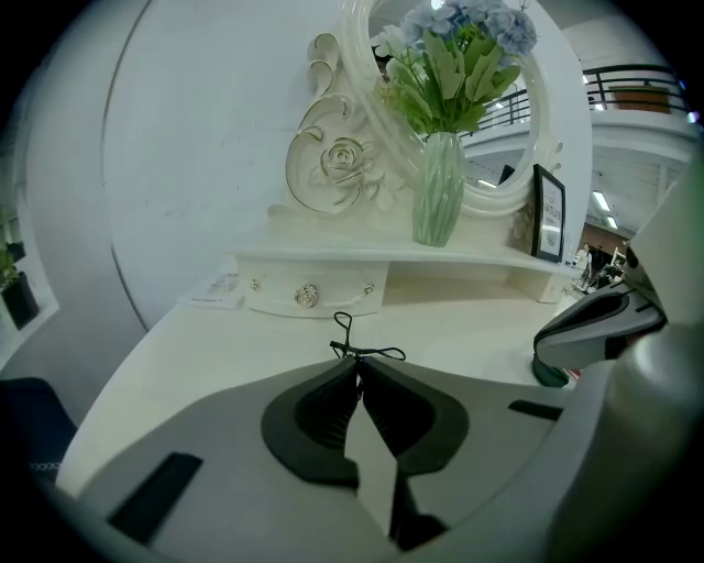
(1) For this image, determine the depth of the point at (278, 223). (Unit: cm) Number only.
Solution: 24.7
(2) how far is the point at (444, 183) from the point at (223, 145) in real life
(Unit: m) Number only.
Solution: 0.374
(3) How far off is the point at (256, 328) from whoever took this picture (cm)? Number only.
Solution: 16.7
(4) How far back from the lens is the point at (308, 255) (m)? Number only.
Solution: 0.145
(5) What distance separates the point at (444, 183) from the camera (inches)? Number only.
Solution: 5.6
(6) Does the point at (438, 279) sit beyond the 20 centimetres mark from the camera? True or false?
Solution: True.
